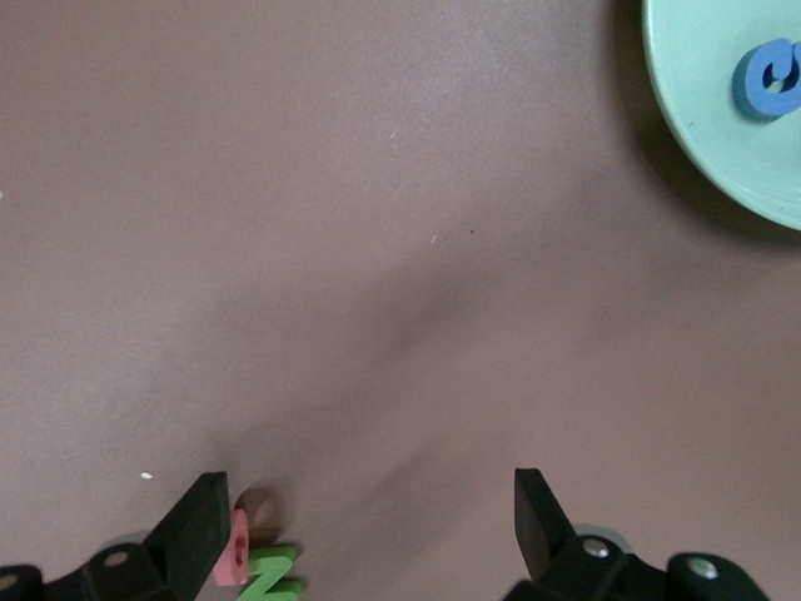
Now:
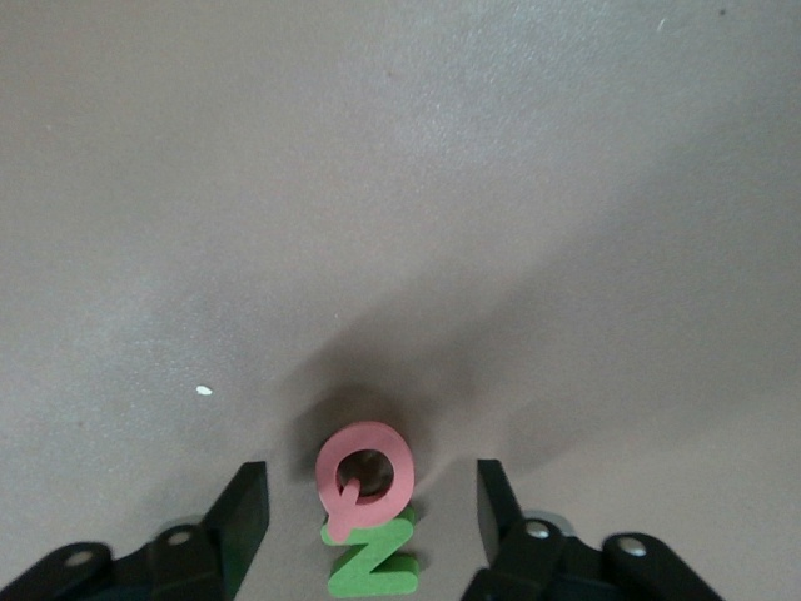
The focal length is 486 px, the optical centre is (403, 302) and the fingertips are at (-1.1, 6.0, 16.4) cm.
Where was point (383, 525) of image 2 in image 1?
[270, 561]
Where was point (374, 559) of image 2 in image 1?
[267, 583]
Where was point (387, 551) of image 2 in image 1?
[275, 578]
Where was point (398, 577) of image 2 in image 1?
[283, 596]
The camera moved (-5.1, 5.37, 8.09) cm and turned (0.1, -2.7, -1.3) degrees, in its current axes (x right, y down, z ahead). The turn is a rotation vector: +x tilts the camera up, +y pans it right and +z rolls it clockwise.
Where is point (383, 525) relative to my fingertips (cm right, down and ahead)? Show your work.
Match in image 1: (270, 561)
Lens distortion: small
With the camera's turn undone = (270, 561) rotated by (-0.1, 2.7, 1.3) degrees = (288, 556)
Parallax in x = 288 − 383 = -95 px
Pixels from centre = 288 − 403 = -115 px
Depth = (focal length × move right − pixels from centre × move ahead) ÷ parallax = (486 × (-5.1) − (-115) × 8.09) ÷ (-95) = (-2478.6 − (-930.35)) ÷ (-95) = -1548.25 ÷ (-95) = 16.3 cm
Right of the camera = (x − centre x) × depth ÷ focal length = (383 − 403) × 16.3 ÷ 486 = -0.7 cm
Down from the camera = (y − centre y) × depth ÷ focal length = (525 − 302) × 16.3 ÷ 486 = 7.5 cm
Offset = (right, down, depth) − fingertips = (-0.7, 7.5, 16.3) − (-1.1, 6.0, 16.4) = (0.4, 1.5, -0.1) cm
Would the fingertips close on that exact spot? maybe
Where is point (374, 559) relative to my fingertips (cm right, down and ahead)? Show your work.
Match in image 1: (267, 583)
Lens distortion: small
With the camera's turn undone = (267, 583) rotated by (-0.1, 2.7, 1.3) degrees = (285, 578)
Parallax in x = 285 − 374 = -89 px
Pixels from centre = 285 − 403 = -118 px
Depth = (focal length × move right − pixels from centre × move ahead) ÷ parallax = (486 × (-5.1) − (-118) × 8.09) ÷ (-89) = (-2478.6 − (-954.62)) ÷ (-89) = -1523.98 ÷ (-89) = 17.1 cm
Right of the camera = (x − centre x) × depth ÷ focal length = (374 − 403) × 17.1 ÷ 486 = -1.0 cm
Down from the camera = (y − centre y) × depth ÷ focal length = (559 − 302) × 17.1 ÷ 486 = 9.0 cm
Offset = (right, down, depth) − fingertips = (-1.0, 9.0, 17.1) − (-1.1, 6.0, 16.4) = (0.1, 3.0, 0.7) cm
Would the fingertips close on that exact spot? no
